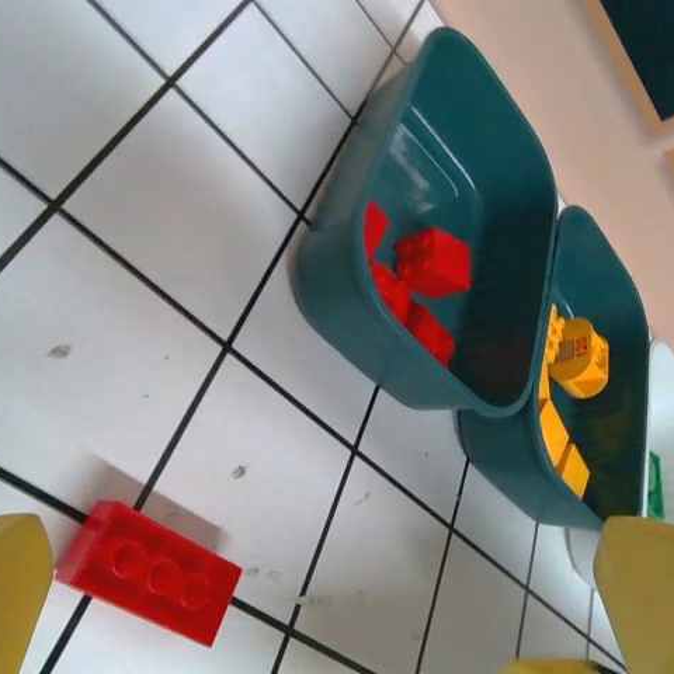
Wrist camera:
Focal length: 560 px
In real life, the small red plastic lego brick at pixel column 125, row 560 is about 6.6 cm long.
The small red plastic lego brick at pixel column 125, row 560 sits 20.2 cm from the camera.
